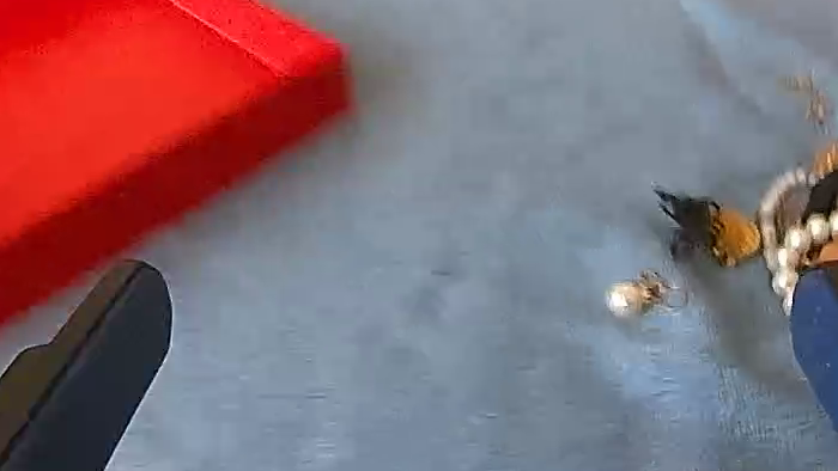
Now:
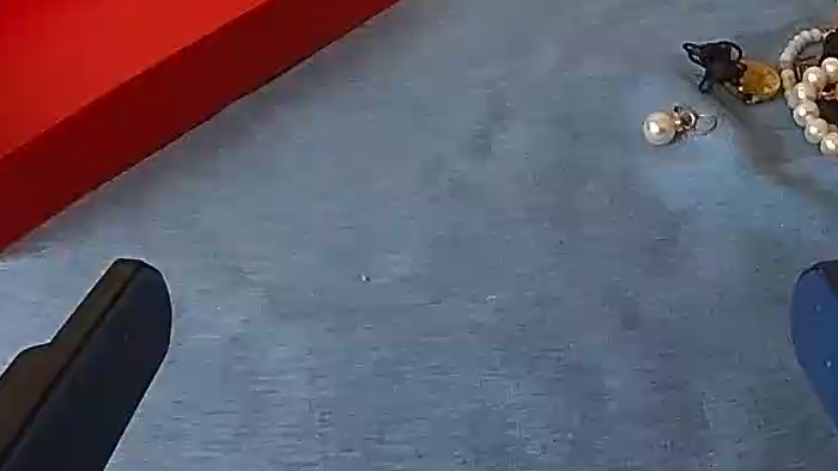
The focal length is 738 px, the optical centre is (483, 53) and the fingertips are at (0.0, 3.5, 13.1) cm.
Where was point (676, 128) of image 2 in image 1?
[643, 301]
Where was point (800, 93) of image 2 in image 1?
[780, 259]
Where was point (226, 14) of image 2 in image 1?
[170, 126]
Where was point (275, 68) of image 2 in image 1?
[216, 186]
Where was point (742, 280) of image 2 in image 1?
out of view
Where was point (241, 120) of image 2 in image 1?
[175, 250]
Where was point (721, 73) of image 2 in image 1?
[696, 233]
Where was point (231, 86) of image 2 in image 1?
[168, 205]
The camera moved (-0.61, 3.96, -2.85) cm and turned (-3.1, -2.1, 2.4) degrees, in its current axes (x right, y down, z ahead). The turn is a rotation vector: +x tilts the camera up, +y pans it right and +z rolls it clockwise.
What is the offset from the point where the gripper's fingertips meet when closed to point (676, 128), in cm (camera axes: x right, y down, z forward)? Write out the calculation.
Same point in image 1: (643, 301)
Lens distortion: too large to triangulate
Estimated depth ≈ 26.1 cm
Right of the camera ≈ 7.0 cm
Down from the camera ≈ 2.8 cm
Offset = (right, down, depth) - fingertips = (7.0, 2.8, 26.1) - (0.0, 3.5, 13.1) = (7.0, -0.7, 13.0) cm
Between the fingers? no
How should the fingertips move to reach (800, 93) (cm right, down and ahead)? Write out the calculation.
Same point in image 1: (780, 259)
Lens distortion: too large to triangulate
Estimated depth ≈ 26.2 cm
Right of the camera ≈ 12.1 cm
Down from the camera ≈ 1.6 cm
Offset = (right, down, depth) - fingertips = (12.1, 1.6, 26.2) - (0.0, 3.5, 13.1) = (12.1, -1.9, 13.1) cm
Between the fingers? no
